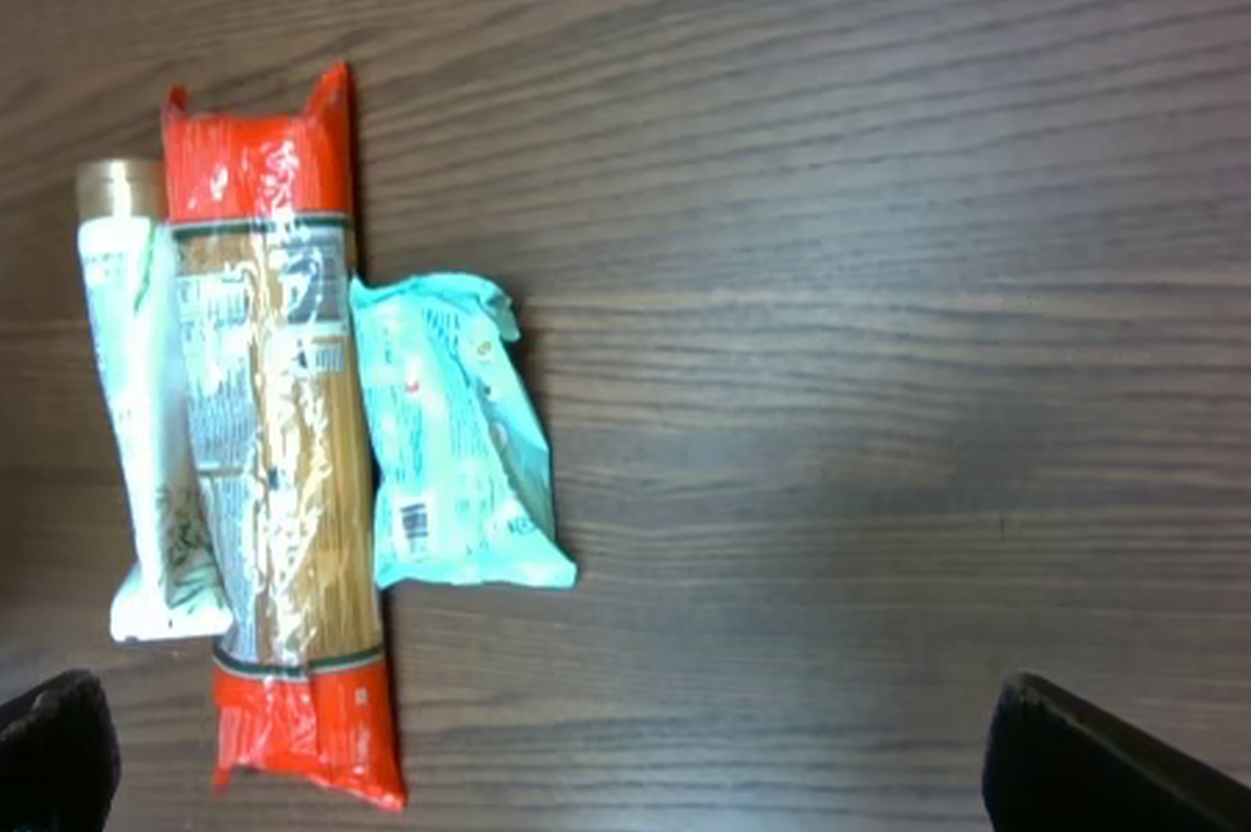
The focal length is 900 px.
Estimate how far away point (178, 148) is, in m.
0.366
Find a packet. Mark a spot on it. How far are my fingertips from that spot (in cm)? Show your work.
Where the fingertips would meet: at (544, 723), depth: about 9.5 cm
Packet: at (464, 506), depth: about 35.4 cm
Forward = object depth - fingertip depth = 35.4 - 9.5 = 25.9 cm
Right of the fingertips: about -3.2 cm
Down from the fingertips: about 1.0 cm
Distance = sqrt(forward^2 + right^2 + down^2) = sqrt(25.9^2 + (-3.2)^2 + 1.0^2) = 26.1 cm
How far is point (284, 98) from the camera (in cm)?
40.2
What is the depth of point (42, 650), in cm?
45.4
